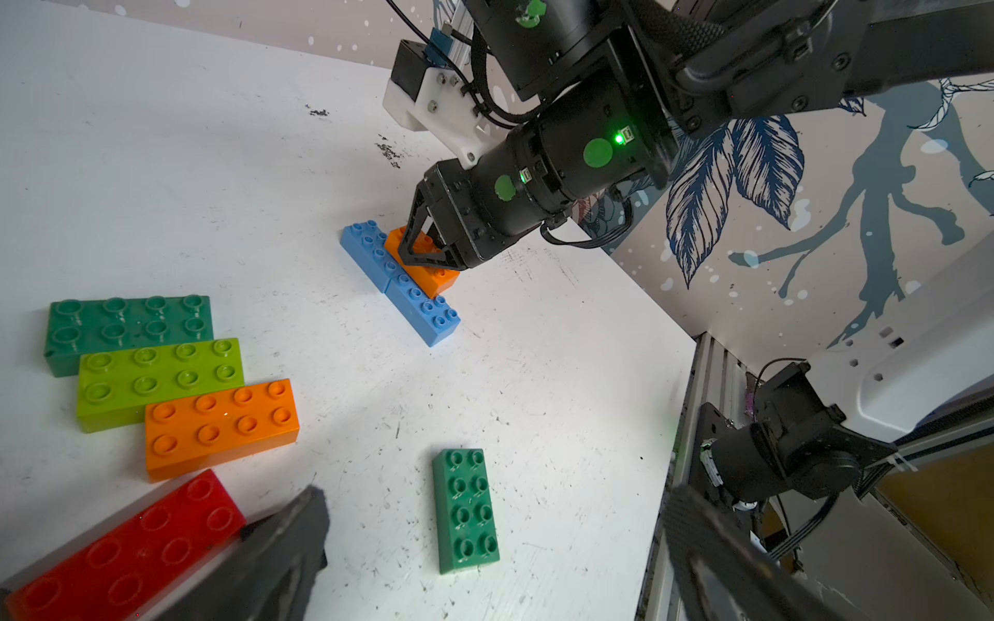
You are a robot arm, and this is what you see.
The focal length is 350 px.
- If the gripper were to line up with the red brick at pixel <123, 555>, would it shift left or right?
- Left.
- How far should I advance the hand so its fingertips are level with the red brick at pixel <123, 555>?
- 2.0 centimetres.
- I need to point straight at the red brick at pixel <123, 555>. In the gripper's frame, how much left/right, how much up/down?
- Left 14.9 centimetres, then down 5.9 centimetres.
